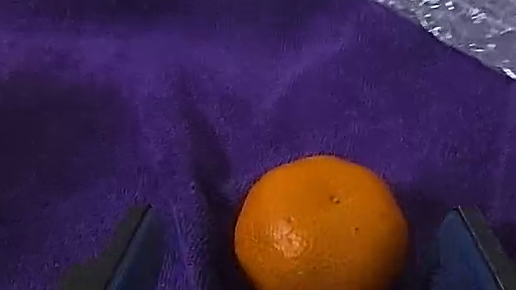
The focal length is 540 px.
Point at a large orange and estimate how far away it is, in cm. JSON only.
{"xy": [318, 231], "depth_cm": 11.9}
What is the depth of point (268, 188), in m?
0.13
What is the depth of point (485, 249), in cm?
9.0
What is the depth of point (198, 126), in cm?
18.1
